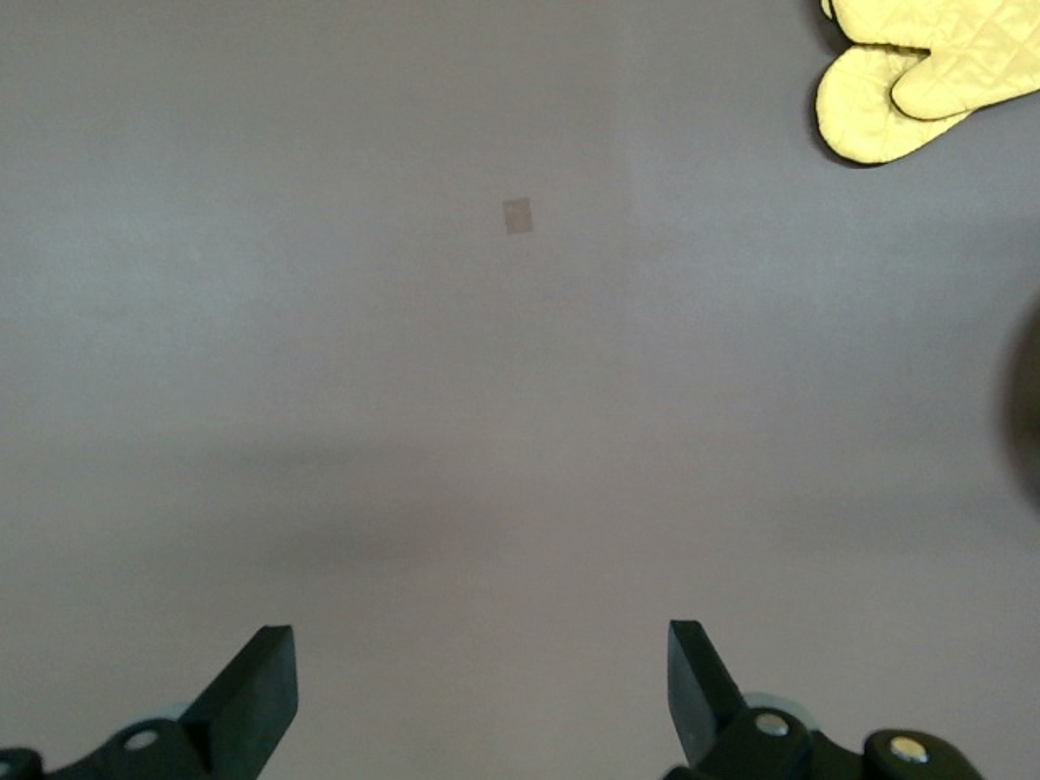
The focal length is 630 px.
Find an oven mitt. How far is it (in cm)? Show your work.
Location: (865, 129)
Edge pixels: (844, 54), (914, 150)
Apparent size = √((914 − 844)² + (150 − 54)²) = 119 px
True size ≈ 9.9 cm
Distance from the camera = focal length × true size / apparent size = 630 × 9.9 / 119 = 52.4 cm
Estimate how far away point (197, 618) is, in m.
0.607
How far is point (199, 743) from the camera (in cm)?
11.1
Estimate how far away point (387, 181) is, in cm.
55.4
